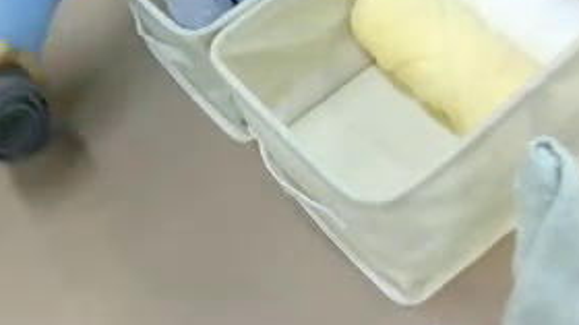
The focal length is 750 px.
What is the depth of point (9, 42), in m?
0.700
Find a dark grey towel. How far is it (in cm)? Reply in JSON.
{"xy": [9, 123], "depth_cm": 69.7}
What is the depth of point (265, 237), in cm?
62.5
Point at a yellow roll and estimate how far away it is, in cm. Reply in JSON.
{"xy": [427, 40], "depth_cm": 58.0}
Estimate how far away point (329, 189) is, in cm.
47.2
